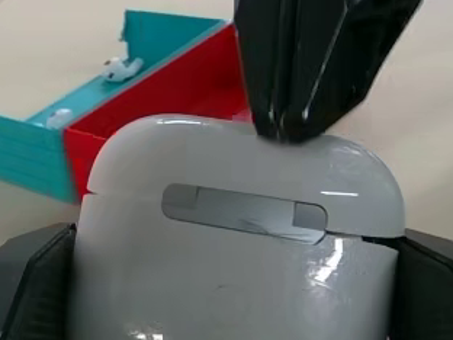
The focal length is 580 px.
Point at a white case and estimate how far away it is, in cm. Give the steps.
Location: (238, 272)
Opposite edges: (75, 244), (389, 295)
Apparent size = sqrt((389 - 75)**2 + (295 - 244)**2) = 318 px
Actual size ~ 5.0 cm
Distance from the camera = focal length * actual size / apparent size = 580 * 5.0 / 318 = 9.1 cm
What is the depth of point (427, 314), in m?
0.082
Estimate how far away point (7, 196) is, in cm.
29.0
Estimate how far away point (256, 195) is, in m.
0.086
